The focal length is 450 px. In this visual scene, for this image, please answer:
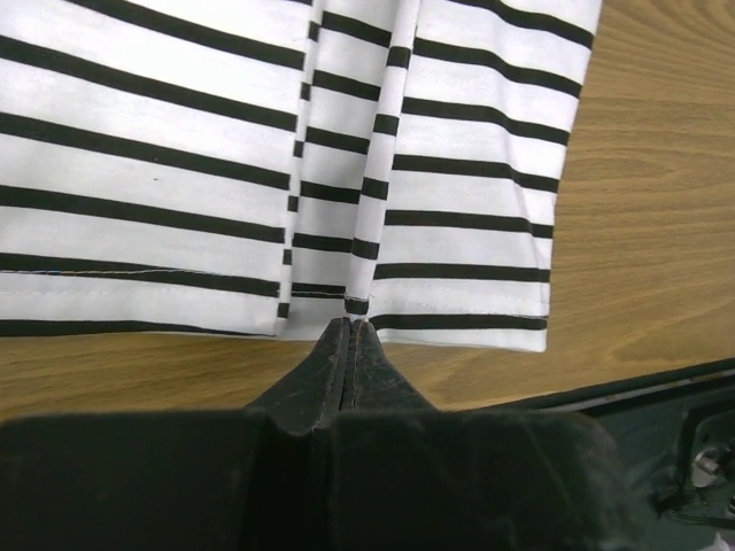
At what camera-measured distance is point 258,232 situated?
16.6 cm

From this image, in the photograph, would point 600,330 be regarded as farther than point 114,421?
Yes

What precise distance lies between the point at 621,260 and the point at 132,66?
0.739 ft

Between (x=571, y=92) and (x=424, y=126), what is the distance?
0.07 m

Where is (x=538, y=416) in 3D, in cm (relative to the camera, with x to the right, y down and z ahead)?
(1.3, 1.0, 3.4)

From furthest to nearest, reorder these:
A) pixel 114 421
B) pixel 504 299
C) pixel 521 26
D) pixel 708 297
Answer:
pixel 708 297 → pixel 504 299 → pixel 521 26 → pixel 114 421

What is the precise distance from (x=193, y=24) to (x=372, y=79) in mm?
61

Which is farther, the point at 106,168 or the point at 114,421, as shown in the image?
the point at 106,168

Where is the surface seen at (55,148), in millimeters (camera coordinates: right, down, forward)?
(-100, -42, 140)

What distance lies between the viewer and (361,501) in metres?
0.03

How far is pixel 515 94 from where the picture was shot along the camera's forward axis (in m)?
0.18

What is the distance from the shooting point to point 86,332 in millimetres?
152

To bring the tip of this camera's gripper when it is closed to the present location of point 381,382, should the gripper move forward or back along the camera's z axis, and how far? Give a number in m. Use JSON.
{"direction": "back", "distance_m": 0.059}

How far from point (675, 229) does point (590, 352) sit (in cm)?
7.8

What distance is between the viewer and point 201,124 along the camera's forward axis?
0.15 m

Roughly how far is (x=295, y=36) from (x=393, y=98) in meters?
0.04

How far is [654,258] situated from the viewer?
232 mm

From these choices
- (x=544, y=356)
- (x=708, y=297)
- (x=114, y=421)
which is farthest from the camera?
(x=708, y=297)

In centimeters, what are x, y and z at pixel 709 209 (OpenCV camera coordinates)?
(18.0, -3.9, 23.7)

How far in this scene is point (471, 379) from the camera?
210 mm

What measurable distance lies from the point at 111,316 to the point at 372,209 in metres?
0.10

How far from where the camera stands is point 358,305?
18.1 cm

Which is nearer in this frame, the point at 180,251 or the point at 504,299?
the point at 180,251

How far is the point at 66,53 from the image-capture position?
0.437 feet

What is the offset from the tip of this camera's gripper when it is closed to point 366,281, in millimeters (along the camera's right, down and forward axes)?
(4, -16, 29)

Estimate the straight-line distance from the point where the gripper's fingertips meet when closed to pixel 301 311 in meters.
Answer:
0.04

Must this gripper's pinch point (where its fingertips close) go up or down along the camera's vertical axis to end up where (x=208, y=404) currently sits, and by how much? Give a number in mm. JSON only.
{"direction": "down", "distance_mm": 30}
